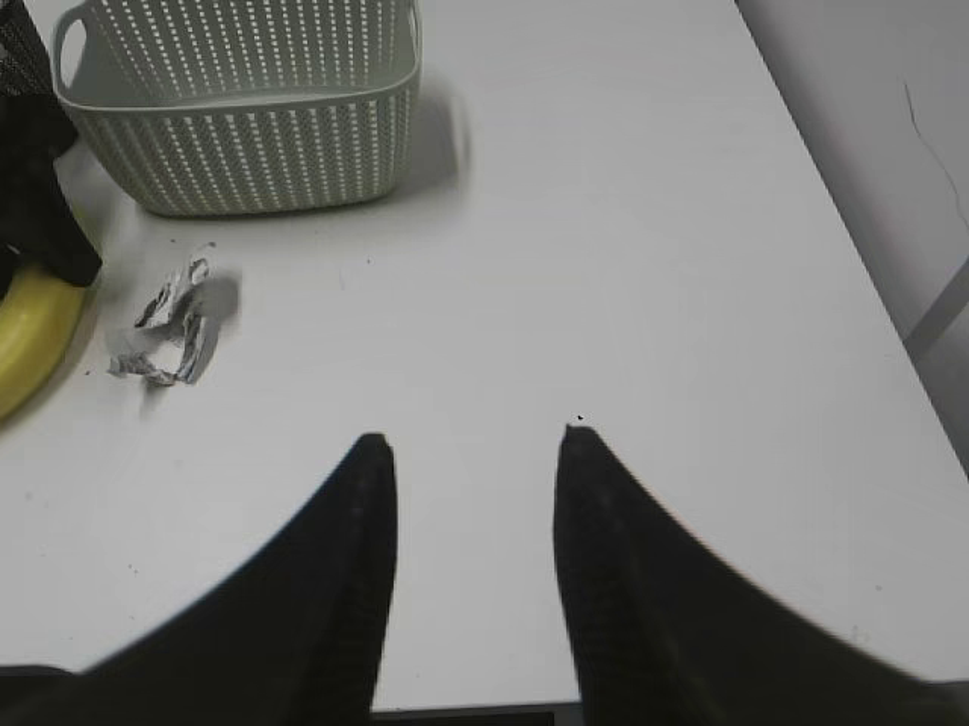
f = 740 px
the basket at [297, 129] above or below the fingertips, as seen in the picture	above
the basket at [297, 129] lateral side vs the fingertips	left
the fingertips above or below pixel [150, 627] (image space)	above
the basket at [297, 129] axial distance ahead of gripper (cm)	32.6
